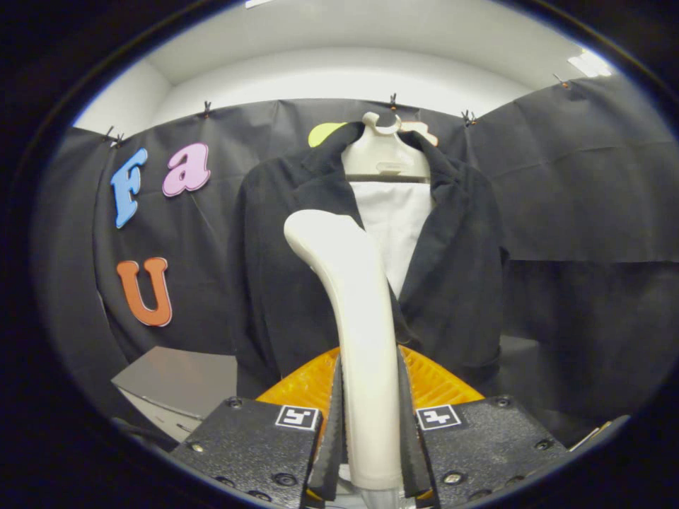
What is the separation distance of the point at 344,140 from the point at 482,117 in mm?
895

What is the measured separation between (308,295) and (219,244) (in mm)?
530

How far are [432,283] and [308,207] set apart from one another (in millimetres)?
181

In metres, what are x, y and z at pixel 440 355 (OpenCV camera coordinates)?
(0.128, 0.155, 0.252)

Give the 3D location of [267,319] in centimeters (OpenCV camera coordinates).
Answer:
(-8.7, 8.6, 24.8)

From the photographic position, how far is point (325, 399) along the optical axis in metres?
0.077

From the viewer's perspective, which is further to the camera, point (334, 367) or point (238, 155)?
point (238, 155)

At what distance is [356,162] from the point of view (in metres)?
0.288

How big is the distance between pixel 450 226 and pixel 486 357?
23.2 cm

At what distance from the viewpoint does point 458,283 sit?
10.54 inches

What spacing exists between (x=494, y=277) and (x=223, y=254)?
2.276 feet

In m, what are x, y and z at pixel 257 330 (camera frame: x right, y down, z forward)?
(-0.120, 0.121, 0.291)

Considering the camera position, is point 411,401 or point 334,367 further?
point 334,367

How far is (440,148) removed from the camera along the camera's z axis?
80.7cm

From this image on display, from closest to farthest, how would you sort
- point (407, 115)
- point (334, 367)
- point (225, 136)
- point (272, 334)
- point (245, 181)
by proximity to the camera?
1. point (334, 367)
2. point (272, 334)
3. point (245, 181)
4. point (225, 136)
5. point (407, 115)

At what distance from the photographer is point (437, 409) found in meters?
0.056

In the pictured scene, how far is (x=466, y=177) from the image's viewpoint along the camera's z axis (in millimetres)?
298

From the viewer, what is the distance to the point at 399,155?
29.8 centimetres

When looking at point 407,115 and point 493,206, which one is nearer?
point 493,206

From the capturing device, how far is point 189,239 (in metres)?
0.616

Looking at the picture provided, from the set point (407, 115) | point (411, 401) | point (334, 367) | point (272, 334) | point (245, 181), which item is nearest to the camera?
point (411, 401)

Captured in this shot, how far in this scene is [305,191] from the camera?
253 mm

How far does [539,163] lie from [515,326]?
754 mm
